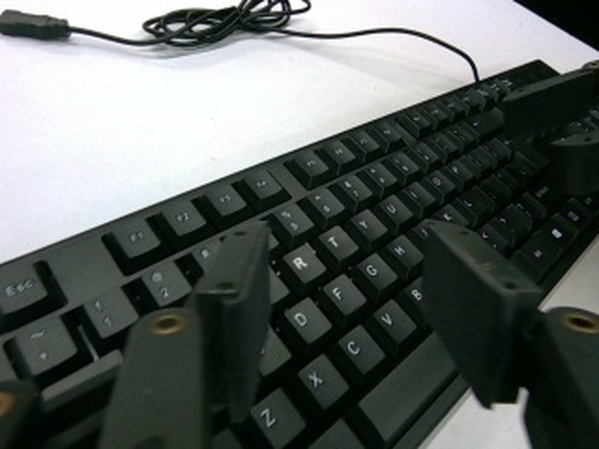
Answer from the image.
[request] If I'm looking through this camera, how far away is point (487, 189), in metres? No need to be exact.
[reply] 0.22 metres
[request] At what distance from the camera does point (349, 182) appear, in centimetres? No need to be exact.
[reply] 19 centimetres
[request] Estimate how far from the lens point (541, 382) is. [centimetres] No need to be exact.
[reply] 6 centimetres
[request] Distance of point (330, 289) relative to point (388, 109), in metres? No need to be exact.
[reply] 0.17 metres
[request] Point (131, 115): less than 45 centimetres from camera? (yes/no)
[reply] yes
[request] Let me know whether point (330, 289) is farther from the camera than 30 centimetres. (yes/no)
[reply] no
